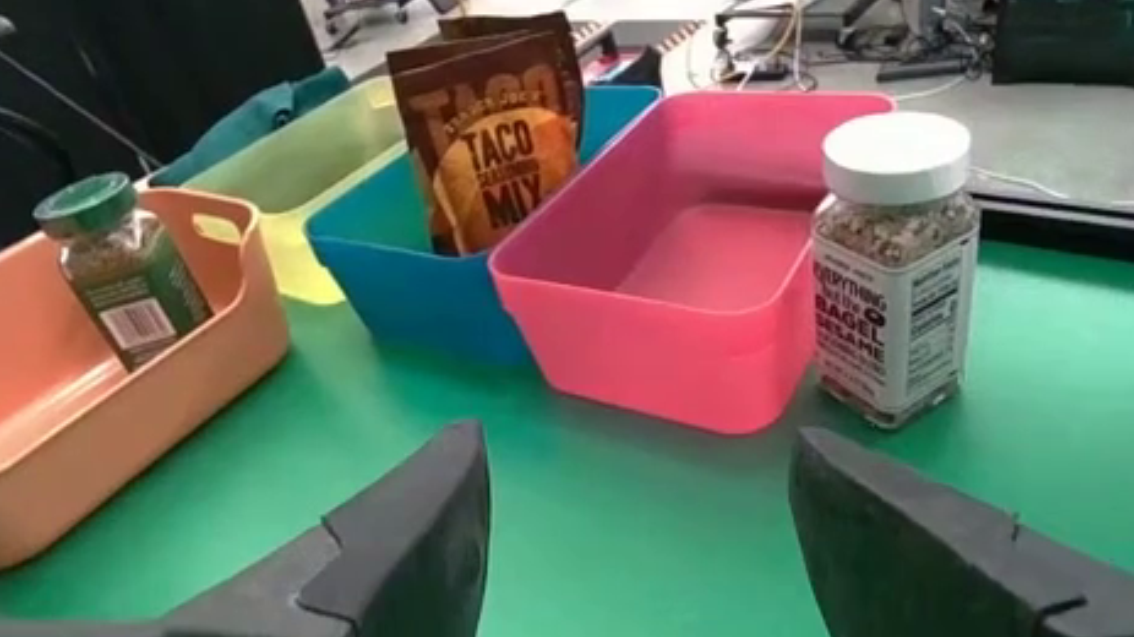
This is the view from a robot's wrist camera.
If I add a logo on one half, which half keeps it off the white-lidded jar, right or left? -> left
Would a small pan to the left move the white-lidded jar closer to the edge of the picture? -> yes
